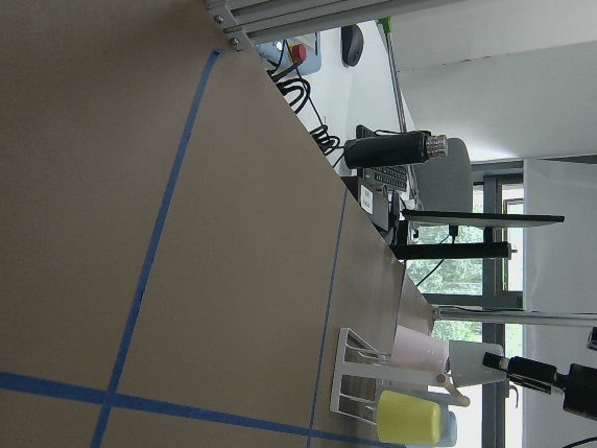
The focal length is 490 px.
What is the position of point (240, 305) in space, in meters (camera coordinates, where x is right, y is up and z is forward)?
(-0.064, -0.090, 0.540)

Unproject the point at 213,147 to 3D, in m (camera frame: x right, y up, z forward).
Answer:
(-0.088, 0.079, 0.500)

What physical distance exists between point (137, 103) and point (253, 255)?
225 mm

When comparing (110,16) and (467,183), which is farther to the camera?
(467,183)

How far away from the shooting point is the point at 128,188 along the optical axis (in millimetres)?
396

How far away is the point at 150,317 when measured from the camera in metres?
0.41

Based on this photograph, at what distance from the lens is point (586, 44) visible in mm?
2036

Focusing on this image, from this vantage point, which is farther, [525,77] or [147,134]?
[525,77]

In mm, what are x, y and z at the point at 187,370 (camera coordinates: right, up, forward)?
(-104, -136, 456)

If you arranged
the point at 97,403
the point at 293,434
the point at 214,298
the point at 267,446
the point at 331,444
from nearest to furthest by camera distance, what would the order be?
the point at 97,403 → the point at 214,298 → the point at 267,446 → the point at 293,434 → the point at 331,444

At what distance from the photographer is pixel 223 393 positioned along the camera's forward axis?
0.51 m

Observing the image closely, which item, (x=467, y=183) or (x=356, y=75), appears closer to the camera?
(x=356, y=75)

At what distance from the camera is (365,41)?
1.30 m

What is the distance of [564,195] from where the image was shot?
272.3 cm

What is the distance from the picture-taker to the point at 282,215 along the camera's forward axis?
0.63m

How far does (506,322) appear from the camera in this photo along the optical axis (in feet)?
4.55

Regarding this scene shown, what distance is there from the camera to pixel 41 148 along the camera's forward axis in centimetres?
32.6

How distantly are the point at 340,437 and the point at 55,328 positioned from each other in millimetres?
583

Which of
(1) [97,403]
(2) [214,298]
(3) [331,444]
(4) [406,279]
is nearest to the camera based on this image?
(1) [97,403]

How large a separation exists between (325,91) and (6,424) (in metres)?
0.88

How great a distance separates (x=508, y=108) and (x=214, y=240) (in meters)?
2.39

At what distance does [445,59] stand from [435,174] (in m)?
0.55

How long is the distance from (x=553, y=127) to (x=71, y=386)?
109.50 inches
